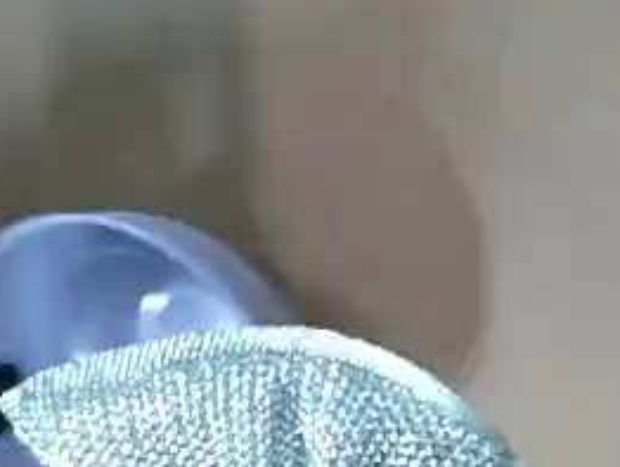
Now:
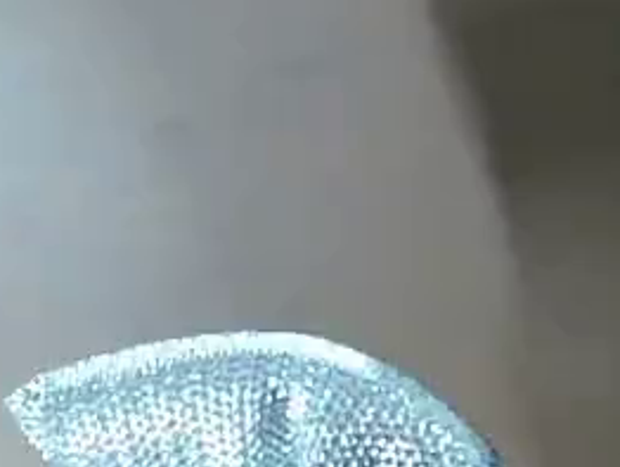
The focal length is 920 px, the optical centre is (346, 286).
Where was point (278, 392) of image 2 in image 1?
moved
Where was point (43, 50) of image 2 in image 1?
out of view
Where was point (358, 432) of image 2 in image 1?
moved
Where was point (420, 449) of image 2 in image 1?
moved
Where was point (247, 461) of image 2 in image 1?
moved
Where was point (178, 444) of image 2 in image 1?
moved
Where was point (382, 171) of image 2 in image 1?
out of view
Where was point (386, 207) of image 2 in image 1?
out of view
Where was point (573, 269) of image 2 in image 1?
out of view
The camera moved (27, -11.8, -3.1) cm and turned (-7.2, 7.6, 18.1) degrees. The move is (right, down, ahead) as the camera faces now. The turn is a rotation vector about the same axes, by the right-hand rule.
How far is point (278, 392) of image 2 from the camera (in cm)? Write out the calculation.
Same point in image 1: it moved, so can't triangulate
Depth by eye ≈ 14.5 cm
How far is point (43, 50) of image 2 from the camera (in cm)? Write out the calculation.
Same point in image 1: out of view, so can't triangulate
Depth by eye ≈ 22.6 cm
